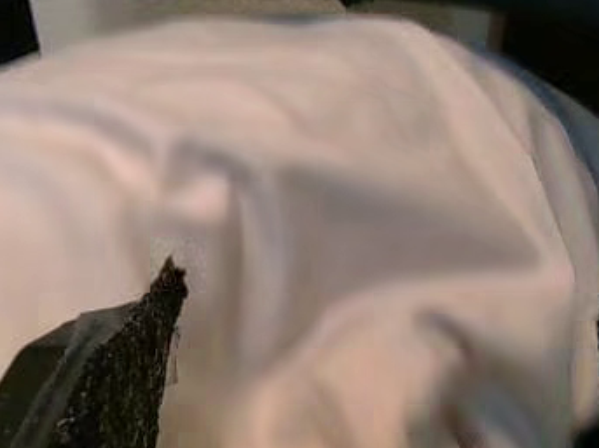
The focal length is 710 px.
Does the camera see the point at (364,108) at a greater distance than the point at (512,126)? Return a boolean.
false
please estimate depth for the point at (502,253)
about 9.8 inches
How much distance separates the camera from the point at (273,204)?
about 7.8 inches
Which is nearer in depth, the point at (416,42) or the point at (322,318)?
the point at (322,318)
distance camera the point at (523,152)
about 11.2 inches
